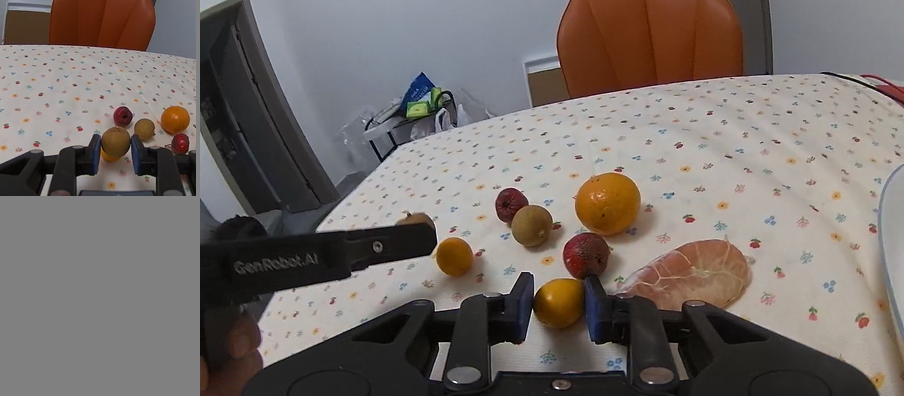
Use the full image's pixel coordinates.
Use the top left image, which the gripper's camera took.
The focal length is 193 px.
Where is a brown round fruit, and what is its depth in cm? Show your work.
Location: (144, 129)
Edge pixels: (137, 121), (152, 136)
Size in pixels = sqrt((152 - 137)^2 + (136 - 121)^2) = 21 px
True size ≈ 2.7 cm
Depth = focal length * true size / size in pixels = 193 * 2.7 / 21 = 24.8 cm
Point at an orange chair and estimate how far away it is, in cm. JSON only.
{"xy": [102, 11], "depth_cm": 86.9}
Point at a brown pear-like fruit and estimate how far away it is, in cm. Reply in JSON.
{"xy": [115, 141], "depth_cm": 14.3}
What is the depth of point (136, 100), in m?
0.302
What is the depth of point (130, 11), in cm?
86.2
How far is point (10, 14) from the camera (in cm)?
133.6
